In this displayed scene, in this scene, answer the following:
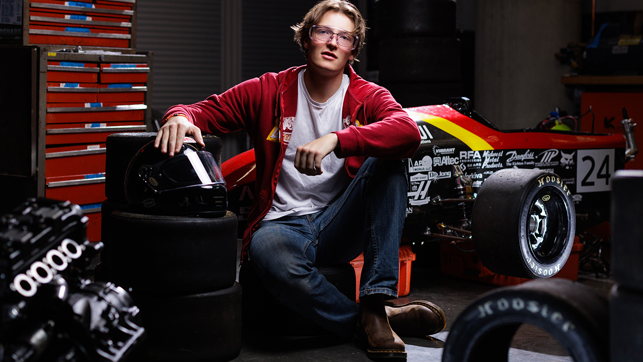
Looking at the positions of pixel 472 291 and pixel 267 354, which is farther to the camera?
pixel 472 291

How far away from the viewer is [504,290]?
4.64 ft

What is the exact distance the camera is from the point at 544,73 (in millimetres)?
5943

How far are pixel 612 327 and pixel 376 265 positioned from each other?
3.59ft

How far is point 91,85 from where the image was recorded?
3.84 meters

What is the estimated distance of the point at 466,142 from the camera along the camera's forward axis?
319 centimetres

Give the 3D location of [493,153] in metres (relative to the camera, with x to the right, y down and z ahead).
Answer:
(0.82, -0.13, 3.24)

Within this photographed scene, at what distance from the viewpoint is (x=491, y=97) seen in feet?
20.1

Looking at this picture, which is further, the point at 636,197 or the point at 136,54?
the point at 136,54

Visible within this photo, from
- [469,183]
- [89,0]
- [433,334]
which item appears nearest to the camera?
[433,334]

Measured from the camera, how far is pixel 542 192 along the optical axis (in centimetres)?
282

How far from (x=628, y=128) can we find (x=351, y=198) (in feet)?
7.35

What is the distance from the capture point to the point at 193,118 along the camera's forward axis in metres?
2.36

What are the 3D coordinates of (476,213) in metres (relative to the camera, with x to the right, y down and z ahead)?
(0.63, 0.13, 2.76)

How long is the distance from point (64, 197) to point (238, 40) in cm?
386

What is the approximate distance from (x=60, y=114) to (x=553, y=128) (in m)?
3.02

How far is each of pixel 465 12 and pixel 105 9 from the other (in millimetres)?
4734

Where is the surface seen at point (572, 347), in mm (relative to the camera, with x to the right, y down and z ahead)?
(490, 325, 1334)

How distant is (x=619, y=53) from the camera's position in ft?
17.0

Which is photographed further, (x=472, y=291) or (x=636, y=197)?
(x=472, y=291)

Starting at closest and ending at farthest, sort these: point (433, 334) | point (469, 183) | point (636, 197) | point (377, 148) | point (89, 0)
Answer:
point (636, 197) < point (377, 148) < point (433, 334) < point (469, 183) < point (89, 0)

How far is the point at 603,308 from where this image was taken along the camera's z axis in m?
1.36

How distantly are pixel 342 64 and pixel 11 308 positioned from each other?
1457 mm
